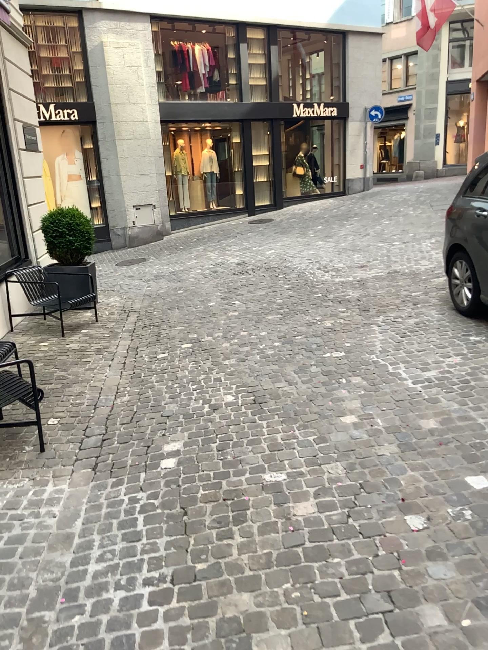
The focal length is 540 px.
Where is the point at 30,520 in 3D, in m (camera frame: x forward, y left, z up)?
(2.62, 1.03, -0.98)

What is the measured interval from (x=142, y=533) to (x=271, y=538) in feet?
1.95

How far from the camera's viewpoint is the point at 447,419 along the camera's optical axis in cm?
310

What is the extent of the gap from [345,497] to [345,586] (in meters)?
0.56

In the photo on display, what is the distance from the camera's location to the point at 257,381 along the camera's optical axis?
4094 millimetres

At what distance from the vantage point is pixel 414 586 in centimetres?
194

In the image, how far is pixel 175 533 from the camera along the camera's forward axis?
2.40 metres

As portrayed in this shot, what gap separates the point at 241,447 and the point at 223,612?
1.22m

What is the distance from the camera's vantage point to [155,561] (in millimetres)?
2238

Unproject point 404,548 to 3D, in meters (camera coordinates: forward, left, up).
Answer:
(2.13, -0.64, -0.91)

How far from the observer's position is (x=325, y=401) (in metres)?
3.58

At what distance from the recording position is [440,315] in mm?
4980

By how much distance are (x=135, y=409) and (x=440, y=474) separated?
7.02 ft

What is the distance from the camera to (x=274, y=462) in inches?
114

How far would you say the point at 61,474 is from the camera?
3027 millimetres

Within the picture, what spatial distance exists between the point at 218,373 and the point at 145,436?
43.1 inches

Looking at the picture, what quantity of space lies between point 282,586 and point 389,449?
110cm

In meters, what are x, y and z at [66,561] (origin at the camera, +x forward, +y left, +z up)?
(2.30, 0.75, -1.04)
